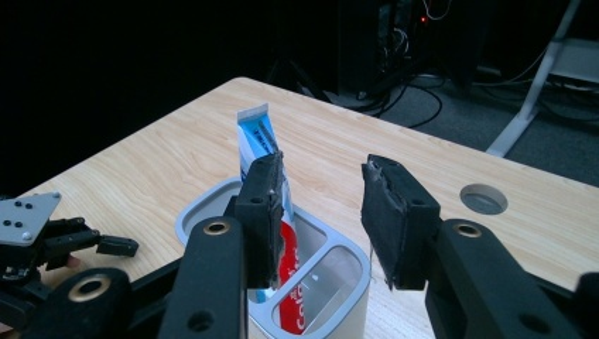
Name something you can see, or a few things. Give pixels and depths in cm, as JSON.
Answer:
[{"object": "toothpaste tube", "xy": [257, 139], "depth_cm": 20.3}]

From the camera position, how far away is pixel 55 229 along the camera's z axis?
1.018ft

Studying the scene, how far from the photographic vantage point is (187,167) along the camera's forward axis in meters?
0.47

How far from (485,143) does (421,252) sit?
153.7 centimetres

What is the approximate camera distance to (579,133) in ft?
4.43

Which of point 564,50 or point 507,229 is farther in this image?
point 564,50

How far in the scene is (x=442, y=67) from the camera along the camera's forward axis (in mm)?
1673

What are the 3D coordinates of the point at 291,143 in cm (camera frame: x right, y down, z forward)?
(-1.1, -4.1, 48.7)

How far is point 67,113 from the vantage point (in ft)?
2.47

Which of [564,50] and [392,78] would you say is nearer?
[564,50]

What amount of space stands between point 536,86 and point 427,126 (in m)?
0.46

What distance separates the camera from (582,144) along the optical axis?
129.8 cm

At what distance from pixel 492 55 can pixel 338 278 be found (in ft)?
6.84

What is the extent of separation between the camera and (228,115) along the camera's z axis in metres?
0.57

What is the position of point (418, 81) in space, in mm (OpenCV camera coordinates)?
(727, -534, 1855)

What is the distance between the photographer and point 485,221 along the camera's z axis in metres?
0.34

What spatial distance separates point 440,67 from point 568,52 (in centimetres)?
68.2

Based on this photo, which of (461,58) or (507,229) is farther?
(461,58)
